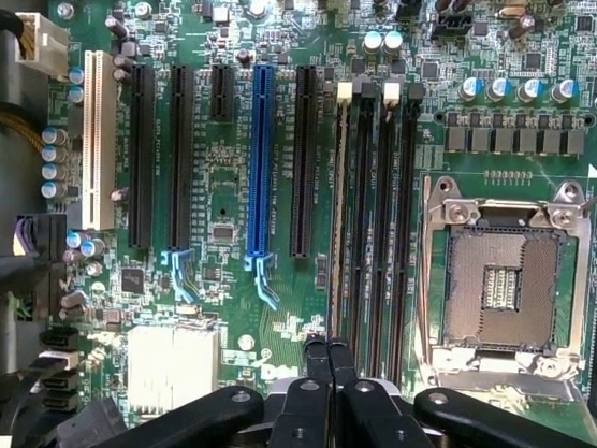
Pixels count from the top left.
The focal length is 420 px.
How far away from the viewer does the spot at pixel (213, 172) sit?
Approx. 21.2cm
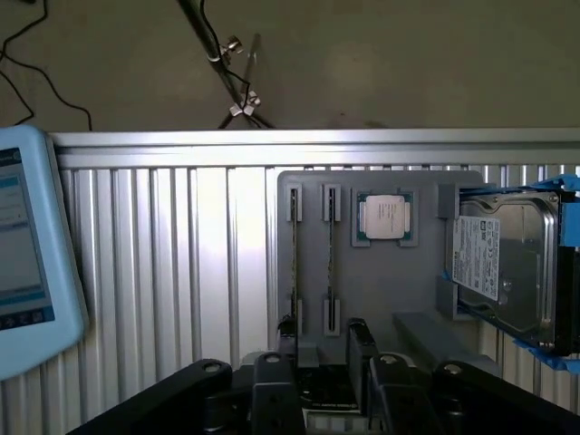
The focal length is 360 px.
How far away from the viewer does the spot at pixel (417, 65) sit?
Approx. 121.7cm
